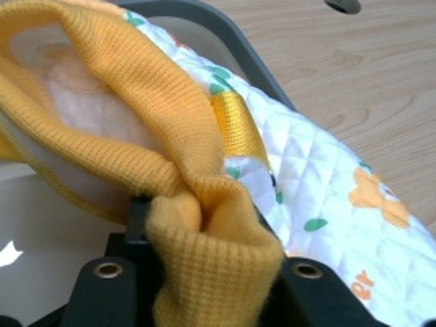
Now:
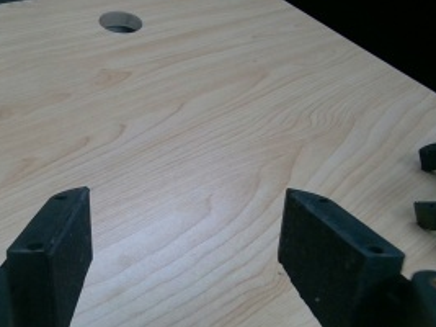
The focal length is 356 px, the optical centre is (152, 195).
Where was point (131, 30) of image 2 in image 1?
[347, 10]
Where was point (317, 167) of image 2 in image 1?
out of view
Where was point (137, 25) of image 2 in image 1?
[354, 6]
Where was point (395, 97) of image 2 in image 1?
out of view
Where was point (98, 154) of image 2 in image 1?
[354, 133]
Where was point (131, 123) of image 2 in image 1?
[374, 108]
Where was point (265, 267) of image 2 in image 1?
out of view
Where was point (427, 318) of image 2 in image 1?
on the gripper
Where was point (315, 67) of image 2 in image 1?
out of view
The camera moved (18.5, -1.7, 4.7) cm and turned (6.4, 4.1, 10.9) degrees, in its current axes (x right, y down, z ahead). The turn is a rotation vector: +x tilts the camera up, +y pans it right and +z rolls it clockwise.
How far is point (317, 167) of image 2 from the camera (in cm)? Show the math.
Match in image 1: out of view, so can't triangulate
Estimated depth ≈ 29.7 cm
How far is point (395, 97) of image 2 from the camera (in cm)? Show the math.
Match in image 1: out of view, so can't triangulate
Estimated depth ≈ 37.9 cm
